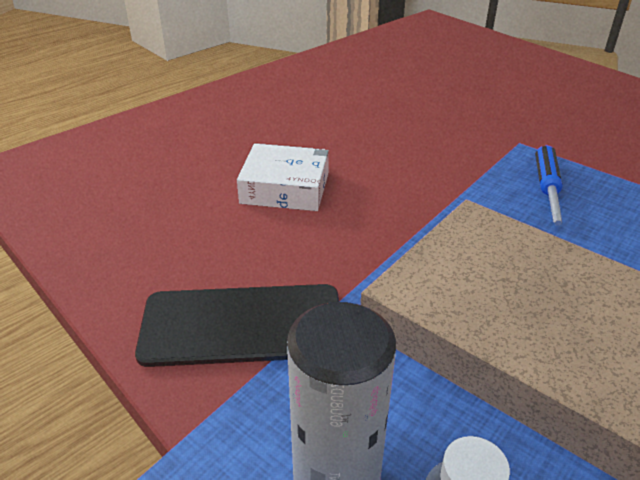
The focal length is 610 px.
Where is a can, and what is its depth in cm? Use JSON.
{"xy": [339, 391], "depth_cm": 28.1}
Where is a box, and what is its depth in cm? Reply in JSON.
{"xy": [283, 177], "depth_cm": 59.6}
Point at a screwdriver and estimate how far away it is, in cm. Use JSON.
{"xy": [550, 178], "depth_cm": 61.2}
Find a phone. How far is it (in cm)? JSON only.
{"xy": [223, 323], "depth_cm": 47.3}
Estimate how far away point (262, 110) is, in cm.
77.0
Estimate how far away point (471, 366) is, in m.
0.417
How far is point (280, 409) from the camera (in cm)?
42.2
